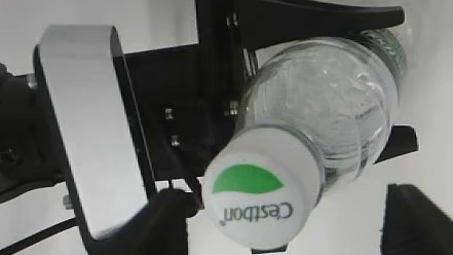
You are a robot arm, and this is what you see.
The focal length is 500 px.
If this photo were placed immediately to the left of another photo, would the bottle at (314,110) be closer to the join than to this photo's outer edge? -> yes
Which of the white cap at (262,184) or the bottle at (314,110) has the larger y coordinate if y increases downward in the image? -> the white cap
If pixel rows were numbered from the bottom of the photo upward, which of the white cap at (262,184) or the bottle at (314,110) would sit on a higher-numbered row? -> the bottle
